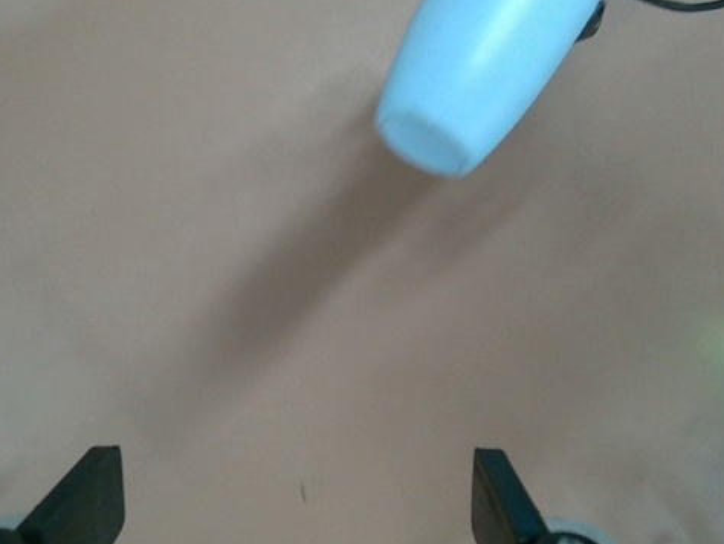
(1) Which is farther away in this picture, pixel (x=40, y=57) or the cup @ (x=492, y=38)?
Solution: pixel (x=40, y=57)
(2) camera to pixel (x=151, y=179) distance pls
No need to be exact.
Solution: 613 mm
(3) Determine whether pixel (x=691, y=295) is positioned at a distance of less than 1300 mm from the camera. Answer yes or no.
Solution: yes
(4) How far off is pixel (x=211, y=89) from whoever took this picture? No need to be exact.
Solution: 633 mm
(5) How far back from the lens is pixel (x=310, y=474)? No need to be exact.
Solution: 644 mm
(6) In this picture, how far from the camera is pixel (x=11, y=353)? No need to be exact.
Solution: 573 mm
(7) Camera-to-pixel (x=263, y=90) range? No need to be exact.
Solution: 647 mm
